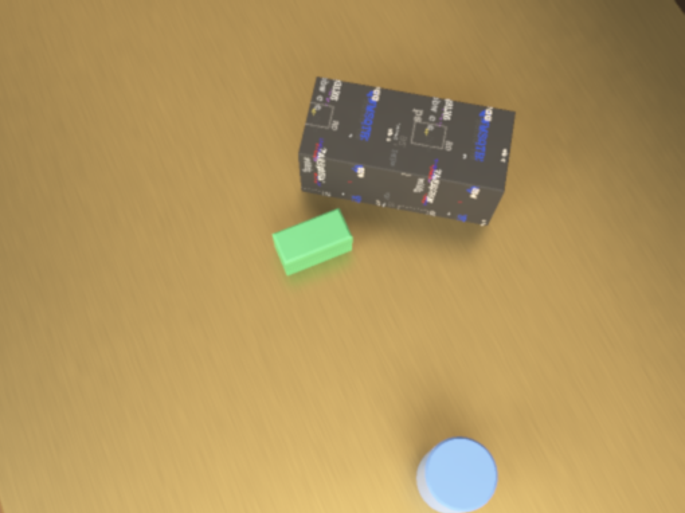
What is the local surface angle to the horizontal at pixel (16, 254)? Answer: 0 degrees.
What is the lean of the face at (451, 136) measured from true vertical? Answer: 90 degrees.
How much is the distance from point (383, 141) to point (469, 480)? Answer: 20.9 cm.
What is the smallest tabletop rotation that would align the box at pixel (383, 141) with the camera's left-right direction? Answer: 11 degrees.
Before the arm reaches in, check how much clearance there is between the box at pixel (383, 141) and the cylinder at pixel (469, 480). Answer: 15.0 cm.
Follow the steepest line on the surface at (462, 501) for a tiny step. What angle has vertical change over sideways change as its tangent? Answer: 2 degrees.
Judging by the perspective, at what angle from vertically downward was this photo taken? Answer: 19 degrees.
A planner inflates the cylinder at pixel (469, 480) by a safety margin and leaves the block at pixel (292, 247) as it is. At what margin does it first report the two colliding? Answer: 13.9 cm.
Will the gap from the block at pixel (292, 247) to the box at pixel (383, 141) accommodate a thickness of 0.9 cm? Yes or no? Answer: Yes.
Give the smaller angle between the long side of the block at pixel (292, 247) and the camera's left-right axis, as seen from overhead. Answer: 23 degrees.
